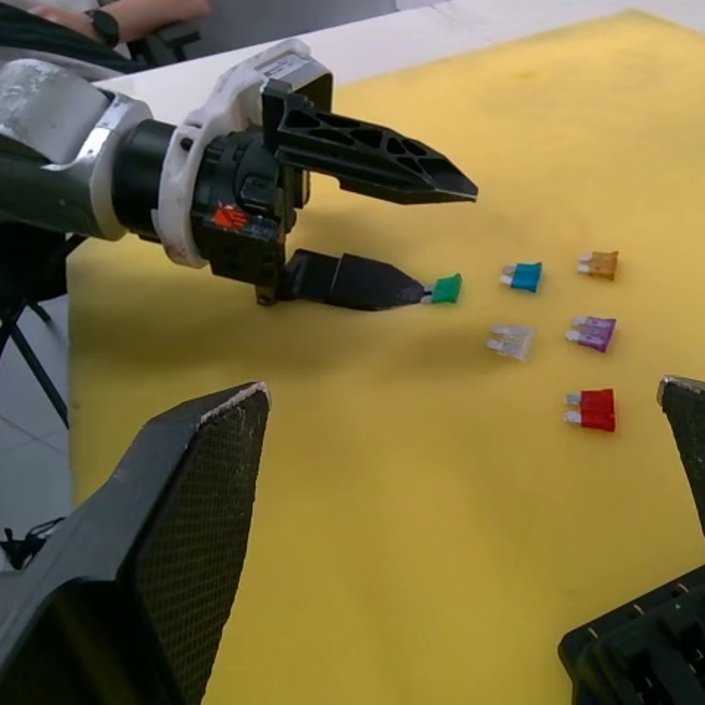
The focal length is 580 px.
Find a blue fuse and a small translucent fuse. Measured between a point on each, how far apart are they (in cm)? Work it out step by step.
Blue fuse: at (523, 278), depth ≈ 28.5 cm
Small translucent fuse: at (588, 331), depth ≈ 26.1 cm
Offset across the image ≈ 3.7 cm
Depth offset = 28.5 - 26.1 = 2.4 cm
Straight-line distance = sqrt(offset across the image^2 + depth offset^2) = sqrt(3.7^2 + 2.4^2) = 4.4 cm
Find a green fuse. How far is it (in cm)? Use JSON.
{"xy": [445, 293], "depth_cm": 28.4}
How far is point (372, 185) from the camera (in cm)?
21.5
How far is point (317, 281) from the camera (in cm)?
28.7
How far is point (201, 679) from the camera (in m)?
0.071
